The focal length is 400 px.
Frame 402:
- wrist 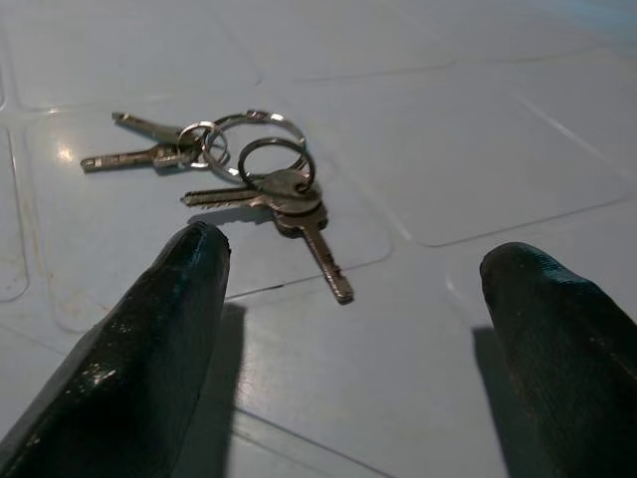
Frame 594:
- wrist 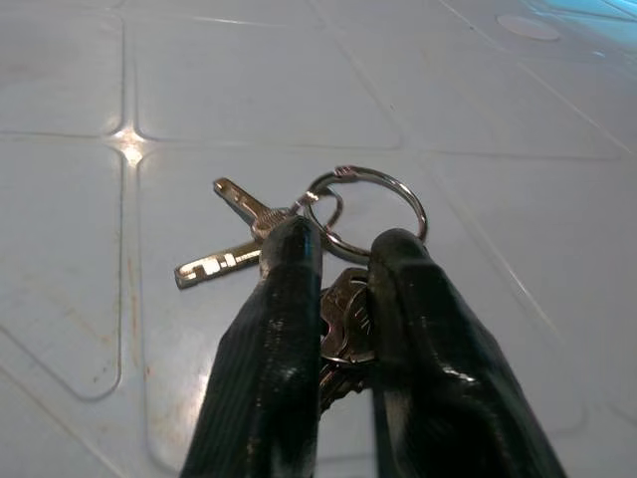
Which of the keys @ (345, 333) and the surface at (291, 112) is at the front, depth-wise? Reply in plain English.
Looks like the keys @ (345, 333).
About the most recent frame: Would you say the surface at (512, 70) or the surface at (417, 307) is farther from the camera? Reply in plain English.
The surface at (512, 70), I'd say.
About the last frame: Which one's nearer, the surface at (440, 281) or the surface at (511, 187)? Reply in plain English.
It's the surface at (440, 281).
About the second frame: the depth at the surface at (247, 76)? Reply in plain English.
Maybe 18.4 cm.
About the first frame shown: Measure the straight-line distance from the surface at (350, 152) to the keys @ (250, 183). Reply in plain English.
I'd say 4.6 cm.
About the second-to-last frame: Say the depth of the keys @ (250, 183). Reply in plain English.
About 14.1 cm.
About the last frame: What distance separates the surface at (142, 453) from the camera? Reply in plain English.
It's 7.9 cm away.
